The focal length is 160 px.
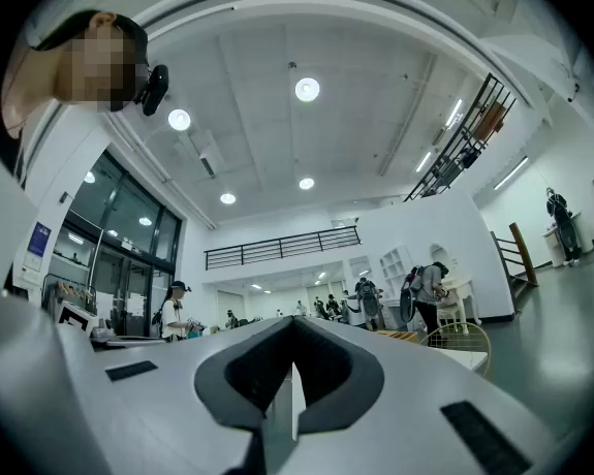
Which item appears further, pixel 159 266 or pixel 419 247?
pixel 159 266

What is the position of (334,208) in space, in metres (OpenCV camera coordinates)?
(1.783, -1.420, 7.319)

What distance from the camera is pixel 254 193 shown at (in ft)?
22.52

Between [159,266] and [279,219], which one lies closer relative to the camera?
[159,266]

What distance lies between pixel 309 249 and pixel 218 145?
4887 millimetres

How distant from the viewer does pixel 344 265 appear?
17.571 ft

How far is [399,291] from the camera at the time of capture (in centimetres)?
338.5

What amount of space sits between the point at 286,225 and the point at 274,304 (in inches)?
159.57

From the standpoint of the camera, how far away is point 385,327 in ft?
10.69

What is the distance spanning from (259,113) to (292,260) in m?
4.97

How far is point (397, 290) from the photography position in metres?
3.47

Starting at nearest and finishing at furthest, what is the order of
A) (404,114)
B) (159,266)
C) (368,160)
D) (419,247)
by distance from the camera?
1. (419,247)
2. (159,266)
3. (404,114)
4. (368,160)

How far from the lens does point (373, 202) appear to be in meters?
7.45

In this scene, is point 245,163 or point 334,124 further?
point 245,163

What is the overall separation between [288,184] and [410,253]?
18.052 feet

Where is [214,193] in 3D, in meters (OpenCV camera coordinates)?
(-3.532, -1.897, 6.119)

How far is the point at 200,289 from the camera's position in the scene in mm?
5103

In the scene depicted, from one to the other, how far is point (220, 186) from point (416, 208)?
260.89 inches

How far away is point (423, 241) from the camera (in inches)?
107.45

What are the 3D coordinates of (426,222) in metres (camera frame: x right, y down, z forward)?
(2.566, -0.313, 2.585)

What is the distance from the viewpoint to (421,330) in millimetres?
2293

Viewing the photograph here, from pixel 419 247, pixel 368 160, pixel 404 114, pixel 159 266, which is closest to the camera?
pixel 419 247

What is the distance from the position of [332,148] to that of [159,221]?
6.55 m
